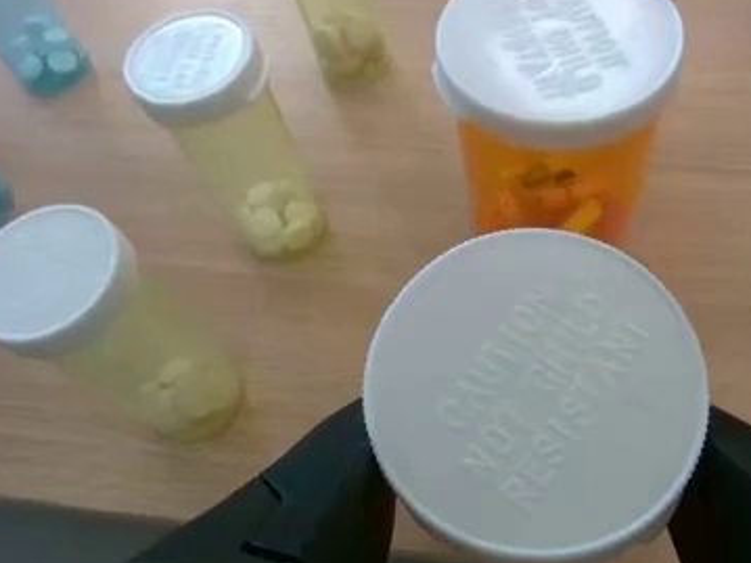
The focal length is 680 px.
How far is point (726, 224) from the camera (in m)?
0.18
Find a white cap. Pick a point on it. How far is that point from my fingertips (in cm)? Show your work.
Where the fingertips would meet: at (542, 429), depth ≈ 10.9 cm
White cap: at (538, 384), depth ≈ 8.8 cm
Forward = object depth - fingertip depth = 8.8 - 10.9 = -2.1 cm
Right of the fingertips ≈ -0.2 cm
Down from the fingertips ≈ -0.9 cm
Straight-line distance = √(forward² + right² + down²) = √((-2.1)² + (-0.2)² + (-0.9)²) = 2.3 cm
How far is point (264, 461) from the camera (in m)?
0.16
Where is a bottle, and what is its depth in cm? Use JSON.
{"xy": [59, 300], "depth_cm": 10.6}
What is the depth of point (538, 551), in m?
0.08
